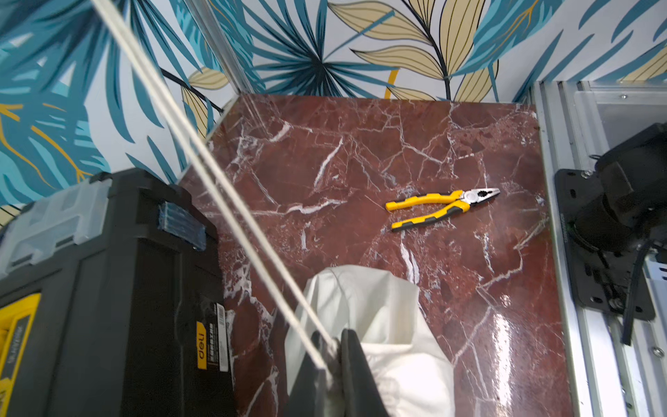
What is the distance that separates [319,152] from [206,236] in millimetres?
263

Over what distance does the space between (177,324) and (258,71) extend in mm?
631

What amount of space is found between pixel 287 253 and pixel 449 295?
254mm

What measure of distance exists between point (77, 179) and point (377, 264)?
532 mm

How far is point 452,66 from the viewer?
50.2 centimetres

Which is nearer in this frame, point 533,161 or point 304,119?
point 533,161

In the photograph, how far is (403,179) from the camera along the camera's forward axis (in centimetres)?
43.0

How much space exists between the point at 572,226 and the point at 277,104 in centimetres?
62.2

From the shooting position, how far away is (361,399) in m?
0.061

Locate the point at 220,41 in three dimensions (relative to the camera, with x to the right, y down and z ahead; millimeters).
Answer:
(-291, -403, 603)

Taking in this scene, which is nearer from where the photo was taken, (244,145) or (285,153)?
(285,153)

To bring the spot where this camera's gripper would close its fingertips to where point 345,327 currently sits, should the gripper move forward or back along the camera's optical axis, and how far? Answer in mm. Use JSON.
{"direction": "forward", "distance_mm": 31}

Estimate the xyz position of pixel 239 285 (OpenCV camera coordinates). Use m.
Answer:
(-0.155, 0.121, 0.388)

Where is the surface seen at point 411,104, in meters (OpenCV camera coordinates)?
(0.175, -0.215, 0.521)

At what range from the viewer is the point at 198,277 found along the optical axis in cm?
32.5

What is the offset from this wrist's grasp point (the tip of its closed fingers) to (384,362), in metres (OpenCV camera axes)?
(0.023, 0.013, 0.007)

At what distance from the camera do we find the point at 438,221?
14.65 inches

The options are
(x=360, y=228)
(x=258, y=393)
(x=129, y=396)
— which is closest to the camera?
(x=129, y=396)

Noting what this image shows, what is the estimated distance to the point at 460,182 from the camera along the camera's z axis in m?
0.406

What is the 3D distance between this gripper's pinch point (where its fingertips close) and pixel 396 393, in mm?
35

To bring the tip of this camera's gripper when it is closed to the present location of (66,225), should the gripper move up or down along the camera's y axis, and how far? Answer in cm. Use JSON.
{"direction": "up", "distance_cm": 3.2}

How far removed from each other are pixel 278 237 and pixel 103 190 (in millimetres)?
237

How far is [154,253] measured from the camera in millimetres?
269

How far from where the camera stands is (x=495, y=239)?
34.9cm

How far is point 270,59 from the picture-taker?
0.620 m

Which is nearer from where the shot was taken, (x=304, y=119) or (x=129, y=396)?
(x=129, y=396)

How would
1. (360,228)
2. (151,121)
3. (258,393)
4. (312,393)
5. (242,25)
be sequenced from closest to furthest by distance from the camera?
1. (312,393)
2. (258,393)
3. (360,228)
4. (151,121)
5. (242,25)
